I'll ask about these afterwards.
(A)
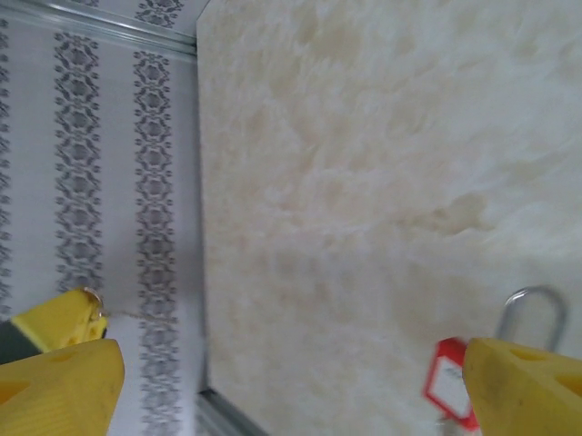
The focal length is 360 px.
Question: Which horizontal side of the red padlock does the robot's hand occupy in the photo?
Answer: Left.

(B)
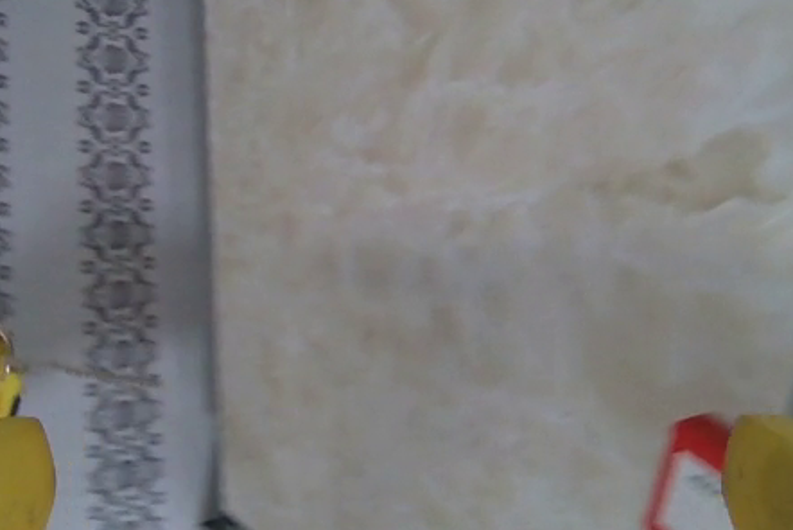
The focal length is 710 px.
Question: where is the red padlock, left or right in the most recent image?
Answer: Right.

